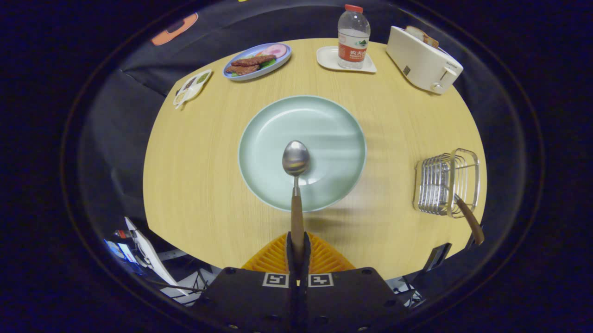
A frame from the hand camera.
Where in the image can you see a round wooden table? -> [194, 175]
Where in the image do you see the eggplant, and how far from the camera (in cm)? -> Not found.
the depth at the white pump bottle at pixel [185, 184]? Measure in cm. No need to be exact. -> No white pump bottle in view.
